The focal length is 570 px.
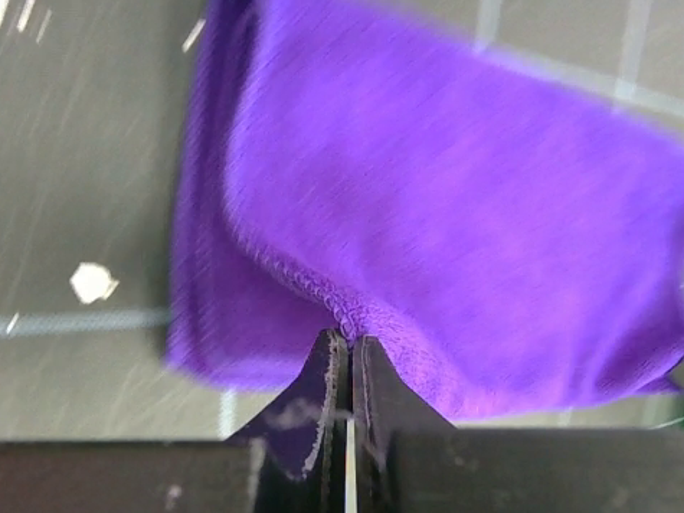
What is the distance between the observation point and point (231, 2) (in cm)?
17.8

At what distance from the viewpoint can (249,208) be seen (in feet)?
0.614

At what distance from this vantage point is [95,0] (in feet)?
0.530

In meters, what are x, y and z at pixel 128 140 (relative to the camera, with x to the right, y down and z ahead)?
(-0.064, -0.035, 0.173)

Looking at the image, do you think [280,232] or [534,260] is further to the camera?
[534,260]

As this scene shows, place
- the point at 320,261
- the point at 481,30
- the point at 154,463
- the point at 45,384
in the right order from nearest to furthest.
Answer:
the point at 154,463
the point at 45,384
the point at 320,261
the point at 481,30

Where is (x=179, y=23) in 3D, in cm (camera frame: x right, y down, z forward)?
(-4.9, -7.0, 17.5)

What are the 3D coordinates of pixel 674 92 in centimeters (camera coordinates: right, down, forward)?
(19.8, -9.7, 33.0)

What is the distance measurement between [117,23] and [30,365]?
0.336ft

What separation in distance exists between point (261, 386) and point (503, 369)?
0.126m

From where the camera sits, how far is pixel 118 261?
0.177 meters

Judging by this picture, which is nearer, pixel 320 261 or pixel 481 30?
pixel 320 261

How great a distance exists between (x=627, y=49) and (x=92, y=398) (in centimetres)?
30.2

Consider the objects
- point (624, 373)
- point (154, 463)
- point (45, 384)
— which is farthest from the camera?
point (624, 373)

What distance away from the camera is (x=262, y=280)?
0.190 m

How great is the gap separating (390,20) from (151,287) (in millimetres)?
123

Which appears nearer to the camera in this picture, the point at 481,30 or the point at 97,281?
the point at 97,281

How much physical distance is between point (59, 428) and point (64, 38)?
0.377ft

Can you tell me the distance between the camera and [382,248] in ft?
0.716

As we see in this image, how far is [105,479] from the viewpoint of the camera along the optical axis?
0.106 ft

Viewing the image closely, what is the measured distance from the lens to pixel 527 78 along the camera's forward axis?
0.247 m

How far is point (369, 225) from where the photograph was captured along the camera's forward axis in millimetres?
214

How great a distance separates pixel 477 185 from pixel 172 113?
12.6 cm
